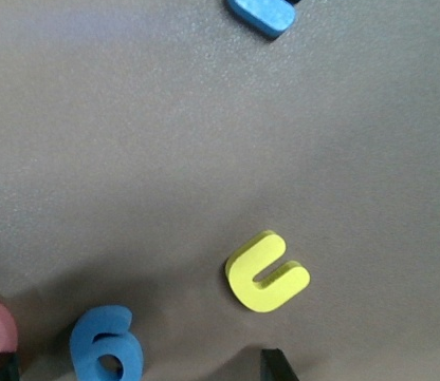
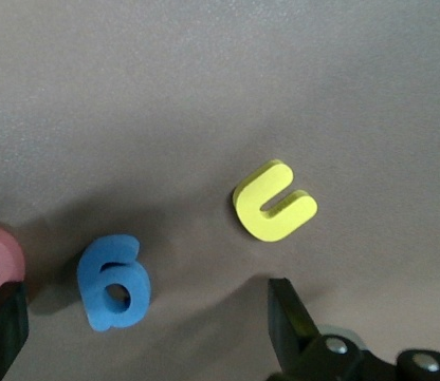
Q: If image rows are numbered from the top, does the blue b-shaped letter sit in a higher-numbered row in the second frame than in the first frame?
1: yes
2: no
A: 2: no
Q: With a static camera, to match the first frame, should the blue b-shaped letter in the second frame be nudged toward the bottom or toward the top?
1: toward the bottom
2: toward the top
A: 1: toward the bottom
